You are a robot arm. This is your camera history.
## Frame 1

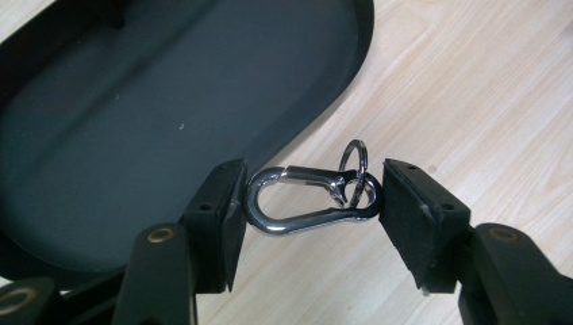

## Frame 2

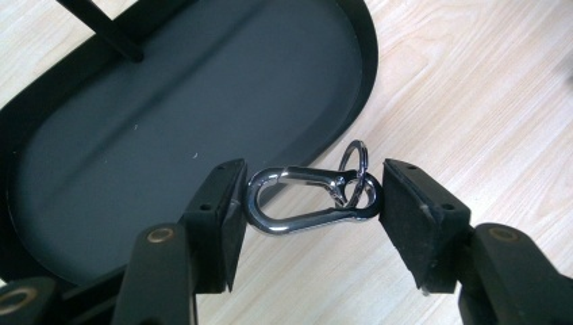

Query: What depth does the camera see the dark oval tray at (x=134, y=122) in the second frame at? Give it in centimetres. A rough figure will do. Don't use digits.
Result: Twenty-two centimetres
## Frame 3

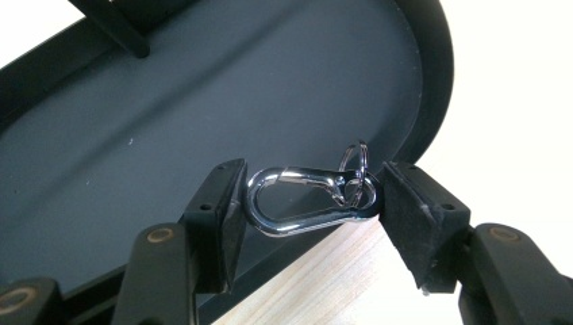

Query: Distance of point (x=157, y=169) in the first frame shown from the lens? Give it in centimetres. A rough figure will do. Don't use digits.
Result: Twenty-one centimetres
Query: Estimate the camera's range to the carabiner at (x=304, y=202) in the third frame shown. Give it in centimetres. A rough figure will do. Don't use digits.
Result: Eighteen centimetres
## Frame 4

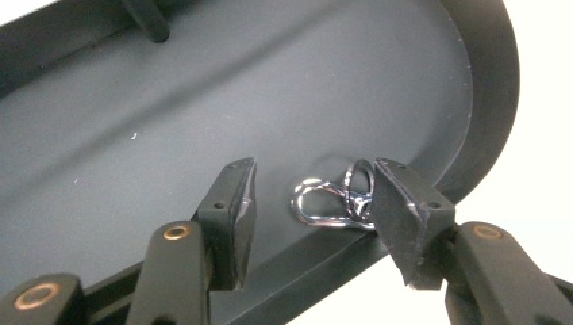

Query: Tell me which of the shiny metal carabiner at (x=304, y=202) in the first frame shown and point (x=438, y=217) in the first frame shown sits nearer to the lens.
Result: Point (x=438, y=217) in the first frame shown
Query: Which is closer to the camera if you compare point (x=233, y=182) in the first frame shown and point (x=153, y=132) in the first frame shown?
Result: Point (x=233, y=182) in the first frame shown
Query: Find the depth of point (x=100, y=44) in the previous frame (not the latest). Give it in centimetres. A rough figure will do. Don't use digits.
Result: Sixteen centimetres
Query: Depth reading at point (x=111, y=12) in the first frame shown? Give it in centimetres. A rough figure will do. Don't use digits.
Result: Nineteen centimetres
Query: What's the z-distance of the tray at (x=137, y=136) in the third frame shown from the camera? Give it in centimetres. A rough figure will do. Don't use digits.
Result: Seventeen centimetres
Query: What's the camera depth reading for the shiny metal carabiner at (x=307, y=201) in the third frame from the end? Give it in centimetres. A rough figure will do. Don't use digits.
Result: Twenty-three centimetres
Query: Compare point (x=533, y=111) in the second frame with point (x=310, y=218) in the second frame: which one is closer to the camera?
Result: Point (x=310, y=218) in the second frame
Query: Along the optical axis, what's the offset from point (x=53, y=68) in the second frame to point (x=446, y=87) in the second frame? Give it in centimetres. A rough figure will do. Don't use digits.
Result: Six centimetres
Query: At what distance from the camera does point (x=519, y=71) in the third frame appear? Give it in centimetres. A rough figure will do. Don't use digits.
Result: Twenty centimetres
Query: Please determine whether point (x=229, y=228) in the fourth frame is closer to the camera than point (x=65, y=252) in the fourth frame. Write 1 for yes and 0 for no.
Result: 1
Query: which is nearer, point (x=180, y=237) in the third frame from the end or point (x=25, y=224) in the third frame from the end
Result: Point (x=180, y=237) in the third frame from the end
